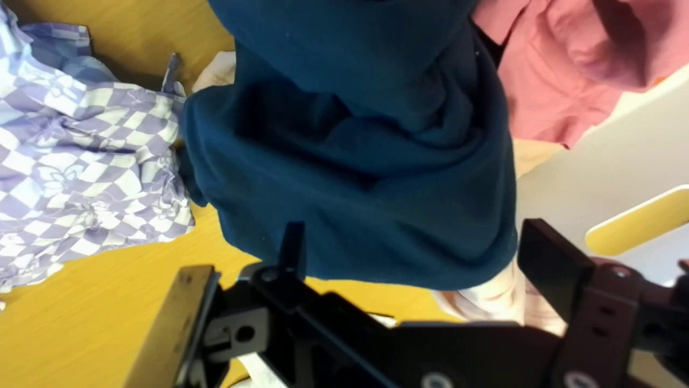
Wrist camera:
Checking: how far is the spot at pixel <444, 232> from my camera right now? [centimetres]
16.6 centimetres
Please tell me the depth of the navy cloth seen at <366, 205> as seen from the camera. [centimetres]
16.1 centimetres
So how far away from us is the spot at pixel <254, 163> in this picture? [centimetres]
17.7 centimetres
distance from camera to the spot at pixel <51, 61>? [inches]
8.7 inches
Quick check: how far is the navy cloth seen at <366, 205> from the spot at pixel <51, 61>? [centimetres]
20.0 centimetres
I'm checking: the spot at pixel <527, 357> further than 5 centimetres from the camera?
yes
